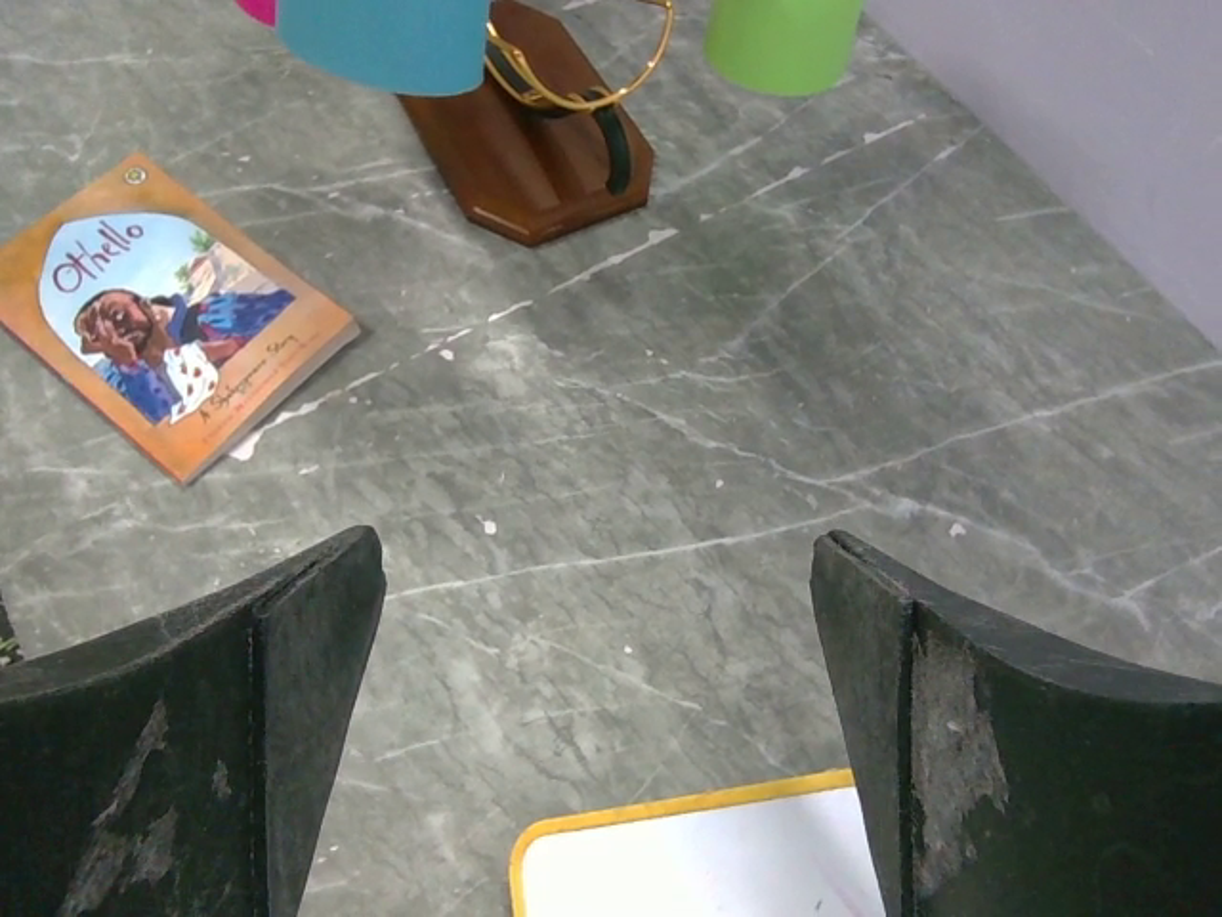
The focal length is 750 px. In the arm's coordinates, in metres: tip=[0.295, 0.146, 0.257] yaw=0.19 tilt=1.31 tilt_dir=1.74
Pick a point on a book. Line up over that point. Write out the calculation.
Book: at (146, 300)
Where the gripper would land: (572, 693)
Gap right in the picture ≈ -0.258 m
Gap up in the picture ≈ 0.213 m
Picture right, in the arm's axes = (cos(yaw), sin(yaw)) = (cos(0.19), sin(0.19)) = (0.982, 0.189)
Picture up, in the arm's axes = (-sin(yaw), cos(yaw)) = (-0.189, 0.982)
Move = gap right · picture right + gap up · picture up = -0.258 · (0.982, 0.189) + 0.213 · (-0.189, 0.982) = (-0.294, 0.160) m
Goal = tip + move = (0.295, 0.146) + (-0.294, 0.160) = (0.001, 0.306) m
Length of the move = √((-0.294)² + 0.160²) = 0.335 m
Lined up before moving (within 0.02 m)? 0.335 ≥ 0.02, so no
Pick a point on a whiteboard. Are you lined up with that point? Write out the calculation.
Whiteboard: at (774, 854)
Where the gripper would land: (572, 693)
Gap right in the picture ≈ 0.073 m
Gap up in the picture ≈ -0.066 m
Picture right, in the arm's axes = (cos(yaw), sin(yaw)) = (cos(0.19), sin(0.19)) = (0.982, 0.189)
Picture up, in the arm's axes = (-sin(yaw), cos(yaw)) = (-0.189, 0.982)
Move = gap right · picture right + gap up · picture up = 0.073 · (0.982, 0.189) + (-0.066) · (-0.189, 0.982) = (0.084, -0.051) m
Goal = tip + move = (0.295, 0.146) + (0.084, -0.051) = (0.379, 0.095) m
Length of the move = √(0.084² + (-0.051)²) = 0.098 m
Lined up (within 0.02 m)? 0.098 ≥ 0.02, so no
